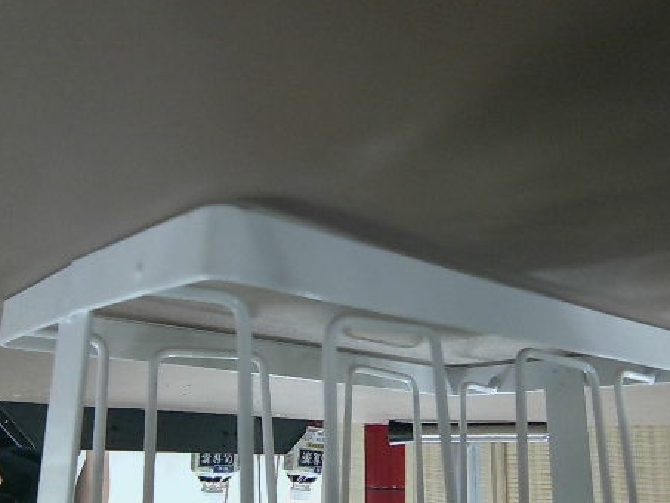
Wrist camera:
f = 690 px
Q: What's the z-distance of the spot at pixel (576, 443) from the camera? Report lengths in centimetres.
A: 30.6 cm
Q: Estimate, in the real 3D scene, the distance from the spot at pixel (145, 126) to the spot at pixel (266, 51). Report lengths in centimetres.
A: 2.8 cm
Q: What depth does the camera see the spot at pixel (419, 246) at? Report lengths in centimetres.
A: 15.2 cm
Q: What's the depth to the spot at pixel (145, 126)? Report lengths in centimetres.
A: 9.9 cm
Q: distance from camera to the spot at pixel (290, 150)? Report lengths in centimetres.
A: 10.6 cm
